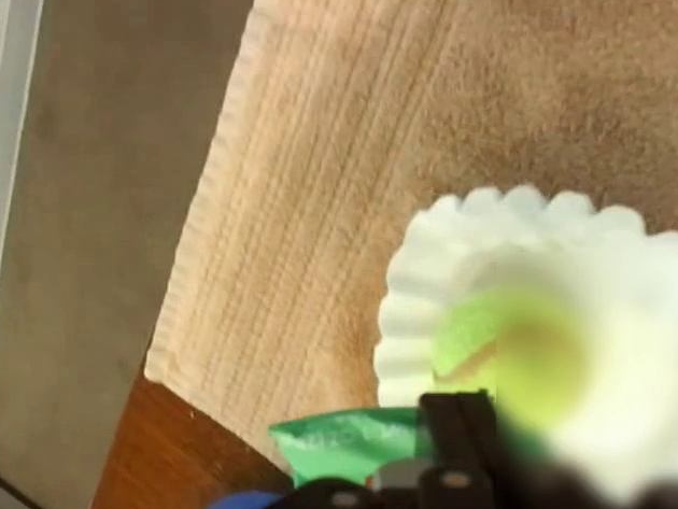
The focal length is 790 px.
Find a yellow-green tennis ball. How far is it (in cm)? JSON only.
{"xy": [509, 334], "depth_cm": 30.3}
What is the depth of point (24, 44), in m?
1.551
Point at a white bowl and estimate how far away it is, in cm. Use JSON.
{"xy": [643, 287], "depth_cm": 29.0}
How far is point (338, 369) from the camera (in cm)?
40.6
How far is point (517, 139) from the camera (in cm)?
34.1
